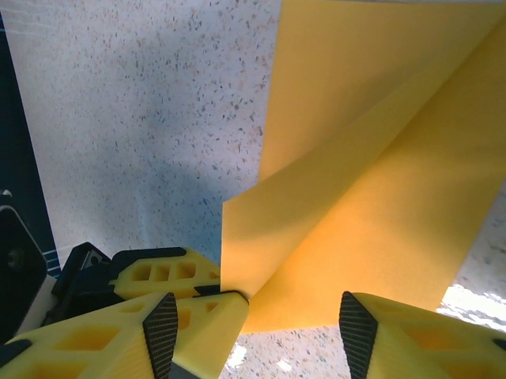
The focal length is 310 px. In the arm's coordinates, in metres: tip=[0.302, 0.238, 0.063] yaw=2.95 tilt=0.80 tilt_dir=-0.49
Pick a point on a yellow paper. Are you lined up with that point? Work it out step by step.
Yellow paper: at (341, 219)
Going straight down, the gripper lands at: (348, 251)
Error right in the picture ~ -0.004 m
Error up in the picture ~ 0.015 m
Picture right, in the arm's axes = (cos(yaw), sin(yaw)) = (cos(2.95), sin(2.95)) = (-0.982, 0.190)
Picture up, in the arm's axes = (-sin(yaw), cos(yaw)) = (-0.190, -0.982)
Move = error right * picture right + error up * picture up = -0.004 * (-0.982, 0.190) + 0.015 * (-0.190, -0.982) = (0.001, -0.015) m
New position = tip + move = (0.302, 0.238) + (0.001, -0.015) = (0.303, 0.223) m
Distance to move = sqrt(0.001**2 + (-0.015)**2) = 0.015 m
Lined up (within 0.02 m)? 0.015 < 0.02, so yes
